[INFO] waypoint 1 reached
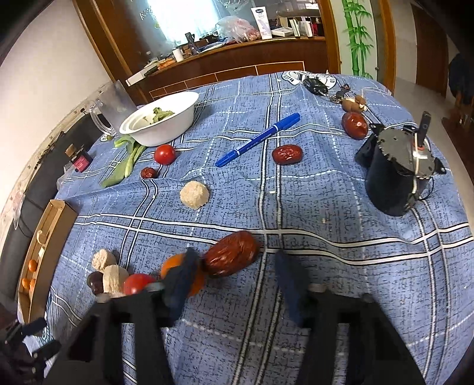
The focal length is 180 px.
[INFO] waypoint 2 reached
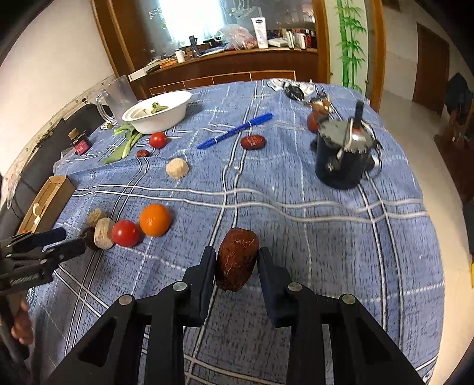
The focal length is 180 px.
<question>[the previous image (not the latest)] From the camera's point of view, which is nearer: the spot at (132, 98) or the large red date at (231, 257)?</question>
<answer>the large red date at (231, 257)</answer>
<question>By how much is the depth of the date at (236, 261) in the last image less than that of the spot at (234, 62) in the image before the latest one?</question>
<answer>0.505 meters</answer>
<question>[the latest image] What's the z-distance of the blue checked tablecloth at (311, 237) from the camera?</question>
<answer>0.140 meters</answer>
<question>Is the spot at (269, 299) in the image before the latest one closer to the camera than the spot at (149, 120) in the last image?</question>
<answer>yep</answer>
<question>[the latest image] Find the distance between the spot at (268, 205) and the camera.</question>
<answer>0.159 meters</answer>
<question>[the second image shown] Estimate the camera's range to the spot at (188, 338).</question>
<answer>0.108 meters</answer>
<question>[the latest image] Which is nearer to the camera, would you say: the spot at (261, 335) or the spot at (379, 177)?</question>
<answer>the spot at (261, 335)</answer>
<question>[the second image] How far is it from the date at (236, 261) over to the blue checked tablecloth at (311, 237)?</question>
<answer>0.073 meters</answer>
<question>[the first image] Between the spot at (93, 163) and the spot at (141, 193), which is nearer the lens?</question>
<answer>the spot at (141, 193)</answer>
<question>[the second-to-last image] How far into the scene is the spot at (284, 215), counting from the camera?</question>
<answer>0.137 meters</answer>
